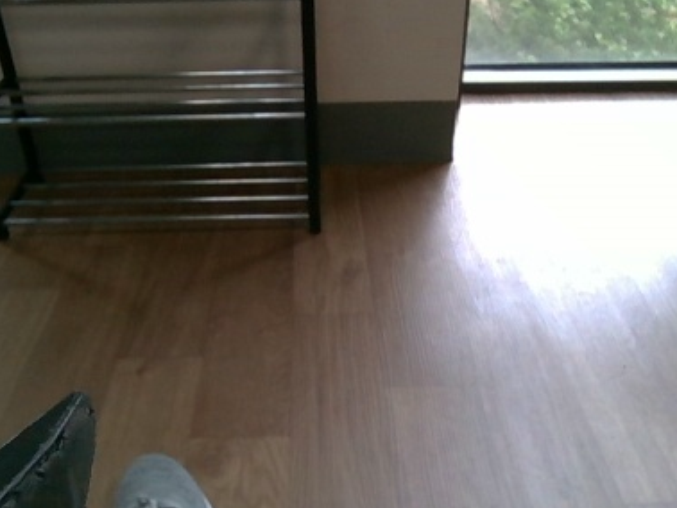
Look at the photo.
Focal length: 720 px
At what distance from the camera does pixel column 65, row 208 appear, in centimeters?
120.1 centimeters
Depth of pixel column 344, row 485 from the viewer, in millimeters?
707 millimeters
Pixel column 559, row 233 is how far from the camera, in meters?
1.111 meters
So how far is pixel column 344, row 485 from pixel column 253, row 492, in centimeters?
9.0 centimeters
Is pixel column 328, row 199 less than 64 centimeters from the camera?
no
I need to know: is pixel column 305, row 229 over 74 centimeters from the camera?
yes
